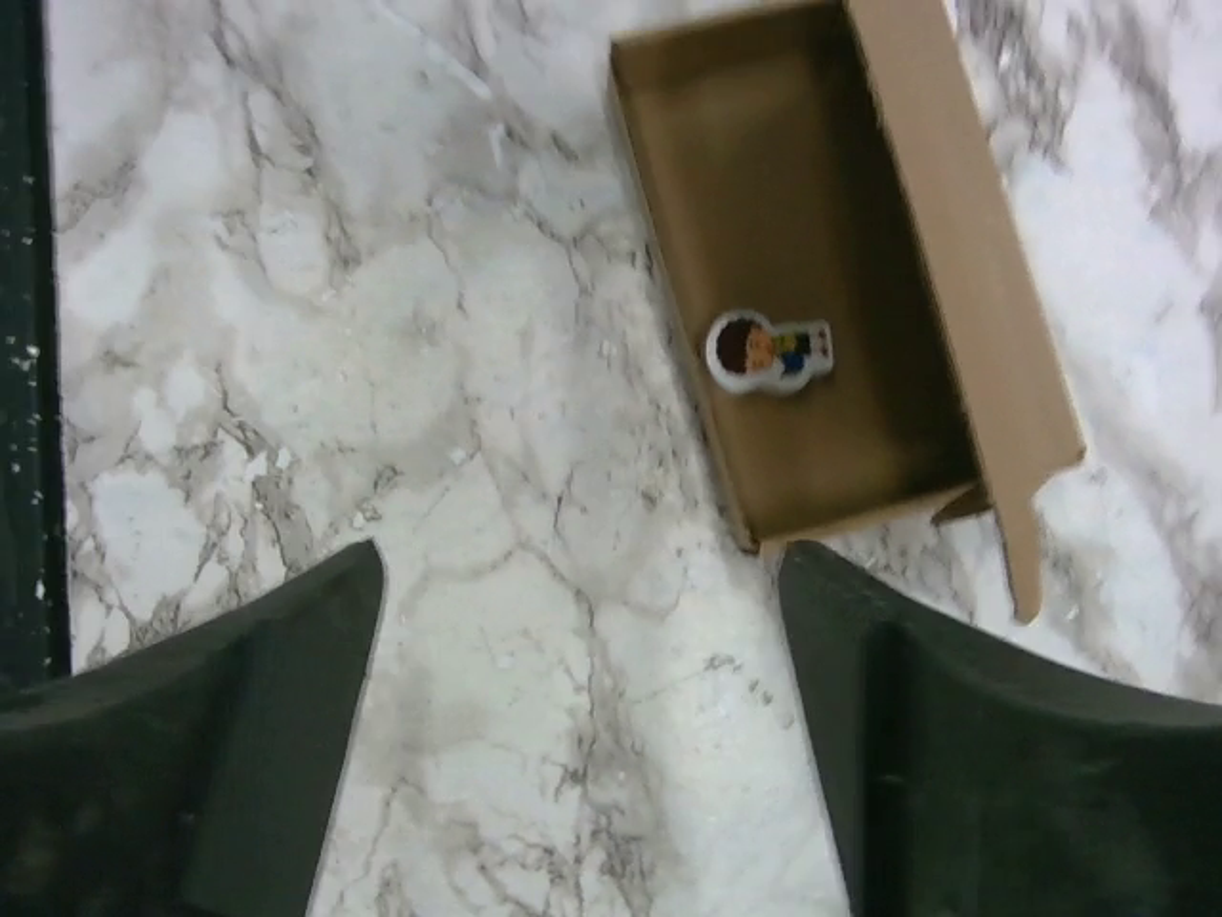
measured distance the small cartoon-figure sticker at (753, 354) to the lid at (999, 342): 9 centimetres
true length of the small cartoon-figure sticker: 5 centimetres
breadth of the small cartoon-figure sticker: 3 centimetres
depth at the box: 31 centimetres
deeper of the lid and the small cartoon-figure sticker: the small cartoon-figure sticker
